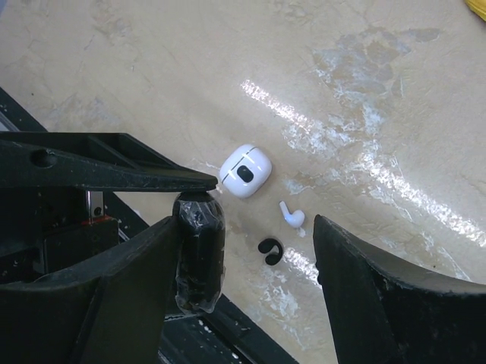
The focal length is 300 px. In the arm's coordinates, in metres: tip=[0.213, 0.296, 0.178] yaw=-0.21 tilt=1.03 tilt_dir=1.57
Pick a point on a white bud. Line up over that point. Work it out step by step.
White bud: at (291, 218)
Where the gripper would land: (298, 222)
Gap right in the picture ≈ -0.006 m
Gap up in the picture ≈ 0.005 m
Picture right, in the arm's axes = (cos(yaw), sin(yaw)) = (cos(-0.21), sin(-0.21)) = (0.978, -0.208)
Picture up, in the arm's axes = (-sin(yaw), cos(yaw)) = (0.208, 0.978)
Move = gap right × picture right + gap up × picture up = -0.006 × (0.978, -0.208) + 0.005 × (0.208, 0.978) = (-0.005, 0.006) m
Goal = tip + move = (0.213, 0.296) + (-0.005, 0.006) = (0.208, 0.302) m
Length of the move = √((-0.005)² + 0.006²) = 0.008 m
Lined up to begin with (within 0.02 m)? 0.008 < 0.02, so yes
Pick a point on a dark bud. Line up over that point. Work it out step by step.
Dark bud: at (268, 251)
Where the gripper would land: (298, 222)
Gap right in the picture ≈ -0.033 m
Gap up in the picture ≈ -0.029 m
Picture right, in the arm's axes = (cos(yaw), sin(yaw)) = (cos(-0.21), sin(-0.21)) = (0.978, -0.208)
Picture up, in the arm's axes = (-sin(yaw), cos(yaw)) = (0.208, 0.978)
Move = gap right × picture right + gap up × picture up = -0.033 × (0.978, -0.208) + (-0.029) × (0.208, 0.978) = (-0.038, -0.021) m
Goal = tip + move = (0.213, 0.296) + (-0.038, -0.021) = (0.175, 0.275) m
Length of the move = √((-0.038)² + (-0.021)²) = 0.043 m
Lined up to begin with (within 0.02 m)? 0.043 ≥ 0.02, so no
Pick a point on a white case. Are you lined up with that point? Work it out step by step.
White case: at (244, 171)
Where the gripper would land: (298, 222)
Gap right in the picture ≈ -0.050 m
Gap up in the picture ≈ 0.052 m
Picture right, in the arm's axes = (cos(yaw), sin(yaw)) = (cos(-0.21), sin(-0.21)) = (0.978, -0.208)
Picture up, in the arm's axes = (-sin(yaw), cos(yaw)) = (0.208, 0.978)
Move = gap right × picture right + gap up × picture up = -0.050 × (0.978, -0.208) + 0.052 × (0.208, 0.978) = (-0.038, 0.061) m
Goal = tip + move = (0.213, 0.296) + (-0.038, 0.061) = (0.175, 0.357) m
Length of the move = √((-0.038)² + 0.061²) = 0.072 m
Lined up (within 0.02 m)? 0.072 ≥ 0.02, so no
